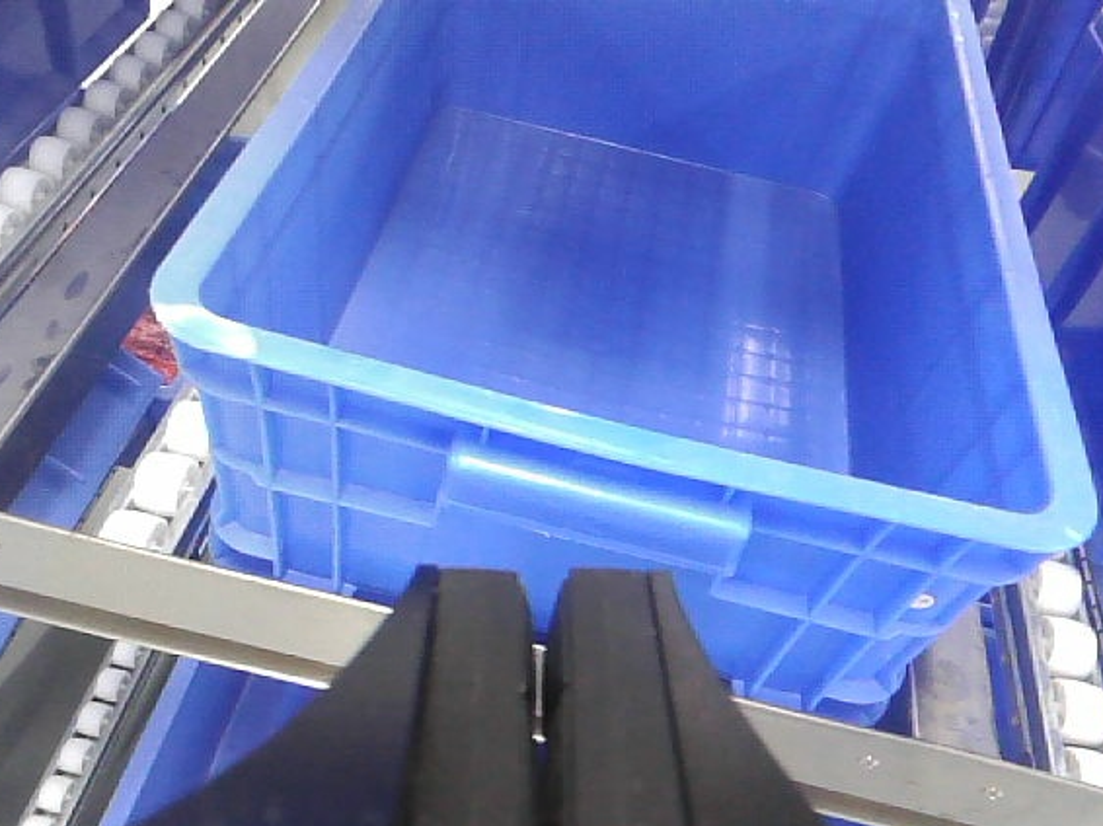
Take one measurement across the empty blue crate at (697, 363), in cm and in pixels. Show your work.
Physical size ≈ 31.5 cm
Edges: (182, 363), (1059, 363)
Apparent size = 1059 - 182 = 877 px
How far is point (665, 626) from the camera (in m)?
0.107
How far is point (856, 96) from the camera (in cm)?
61.9
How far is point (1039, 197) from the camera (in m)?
0.620
